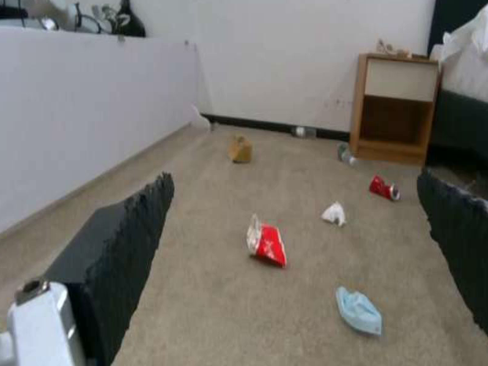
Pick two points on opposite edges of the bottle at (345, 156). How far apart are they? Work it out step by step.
Actual span ≈ 14.0 cm
Edges: (339, 144), (351, 166)
Span in the image = √((351 - 339)² + (166 - 144)²) = 25 px
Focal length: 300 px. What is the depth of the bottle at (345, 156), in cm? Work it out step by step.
Distance = focal length × actual span / span in the image = 300 × 14.0 / 25 = 168.0 cm
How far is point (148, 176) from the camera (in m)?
1.25
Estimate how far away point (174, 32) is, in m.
2.04
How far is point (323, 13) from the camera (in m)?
1.86
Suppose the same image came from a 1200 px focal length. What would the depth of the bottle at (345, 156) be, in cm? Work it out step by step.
Distance = focal length × actual span / span in the image = 1200 × 14.0 / 25 = 672.0 cm
